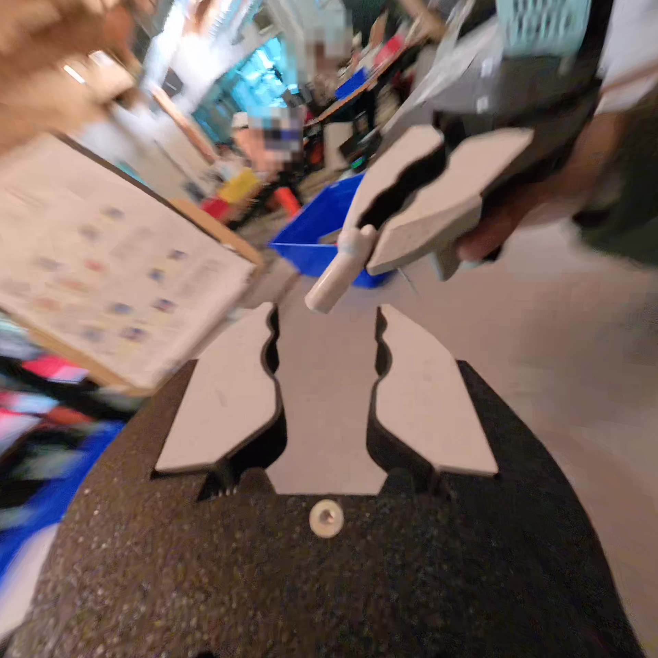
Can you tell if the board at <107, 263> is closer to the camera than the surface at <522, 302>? Nope.
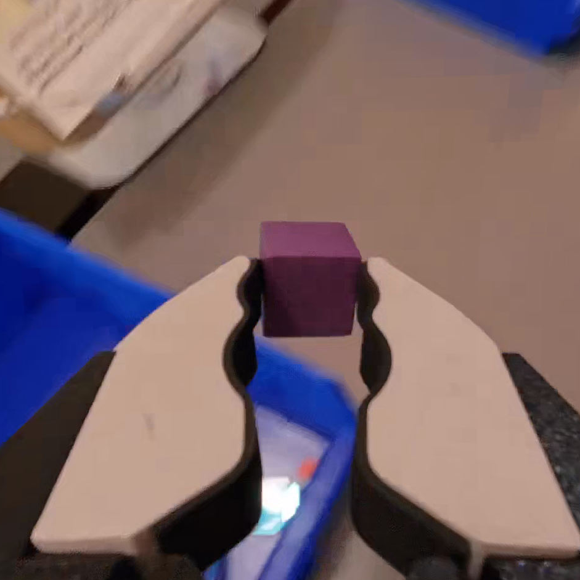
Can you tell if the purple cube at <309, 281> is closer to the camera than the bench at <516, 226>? Yep.
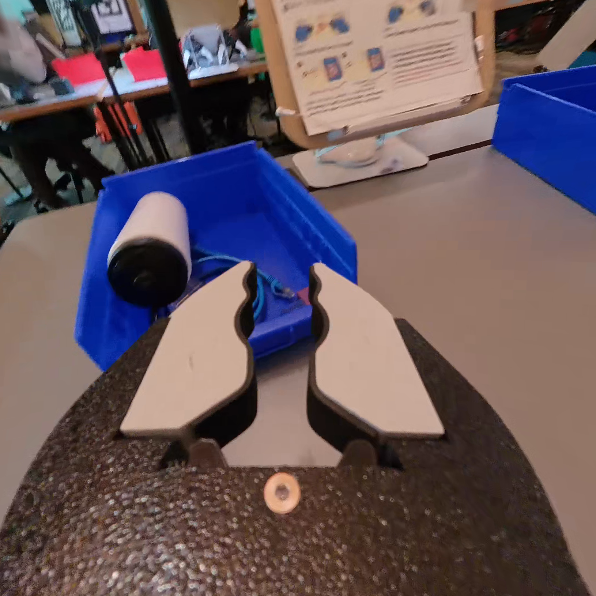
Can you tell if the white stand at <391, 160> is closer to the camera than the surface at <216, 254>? Nope.
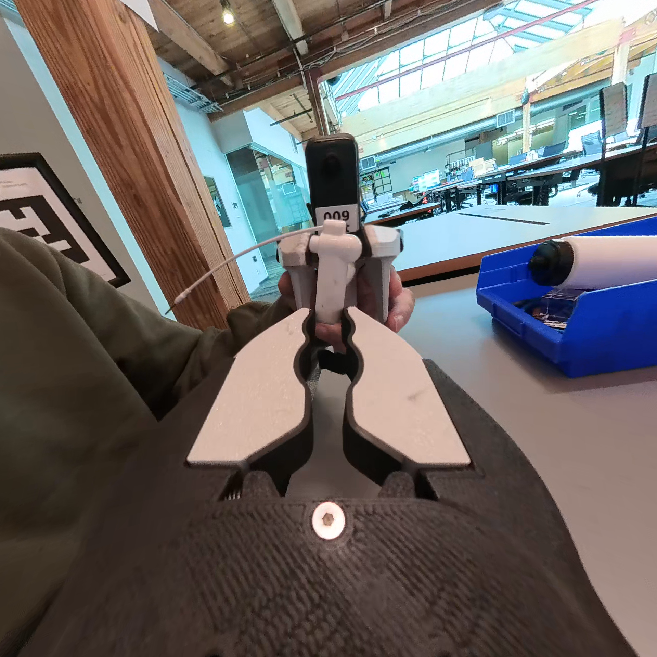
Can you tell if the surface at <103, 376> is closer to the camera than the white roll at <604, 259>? Yep.
